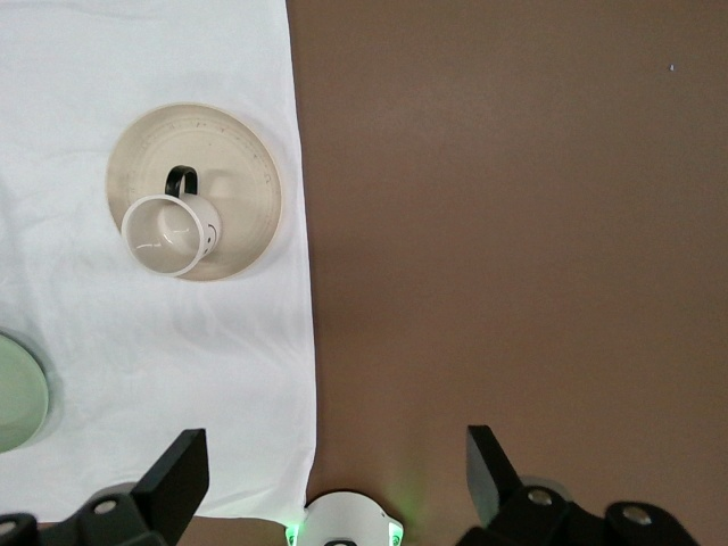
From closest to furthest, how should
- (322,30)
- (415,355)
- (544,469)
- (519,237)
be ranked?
(322,30) → (519,237) → (415,355) → (544,469)

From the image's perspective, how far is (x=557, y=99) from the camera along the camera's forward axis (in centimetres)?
55.5

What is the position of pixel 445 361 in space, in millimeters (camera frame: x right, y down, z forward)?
(113, 125, 637)

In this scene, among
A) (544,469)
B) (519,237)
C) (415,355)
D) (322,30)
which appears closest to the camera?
(322,30)

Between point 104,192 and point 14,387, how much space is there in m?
0.326

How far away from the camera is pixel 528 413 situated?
655 millimetres

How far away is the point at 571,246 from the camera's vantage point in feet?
1.958

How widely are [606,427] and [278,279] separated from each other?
0.536 m

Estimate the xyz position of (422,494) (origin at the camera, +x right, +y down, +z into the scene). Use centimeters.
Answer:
(8.8, 34.6, 68.9)

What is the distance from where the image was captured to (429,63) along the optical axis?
1.793 feet

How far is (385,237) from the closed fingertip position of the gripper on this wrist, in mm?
448

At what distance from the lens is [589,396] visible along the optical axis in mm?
647

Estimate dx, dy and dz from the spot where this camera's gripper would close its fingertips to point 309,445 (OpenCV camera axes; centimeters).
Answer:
(-7.6, 19.9, 50.2)

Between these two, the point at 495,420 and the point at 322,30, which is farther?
the point at 495,420

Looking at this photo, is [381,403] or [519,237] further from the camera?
[381,403]

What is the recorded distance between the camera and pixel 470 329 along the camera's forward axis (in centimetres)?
62.5

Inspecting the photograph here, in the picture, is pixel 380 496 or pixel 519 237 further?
pixel 380 496

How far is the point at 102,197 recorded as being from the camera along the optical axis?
1.923 ft

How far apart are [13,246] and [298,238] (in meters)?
0.396

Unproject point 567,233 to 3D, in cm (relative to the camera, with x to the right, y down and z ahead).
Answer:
(27.1, -5.6, 59.3)

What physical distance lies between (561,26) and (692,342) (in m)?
0.473

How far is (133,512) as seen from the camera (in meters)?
0.102

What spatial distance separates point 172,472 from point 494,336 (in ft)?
1.834

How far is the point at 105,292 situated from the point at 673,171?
2.591ft

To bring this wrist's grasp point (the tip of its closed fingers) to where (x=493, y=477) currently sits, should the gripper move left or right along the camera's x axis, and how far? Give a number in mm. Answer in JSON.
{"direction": "right", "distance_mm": 44}

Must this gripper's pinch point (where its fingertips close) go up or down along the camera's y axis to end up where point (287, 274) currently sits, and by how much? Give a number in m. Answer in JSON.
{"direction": "up", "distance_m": 0.060}

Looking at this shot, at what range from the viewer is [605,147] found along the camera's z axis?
0.567 m
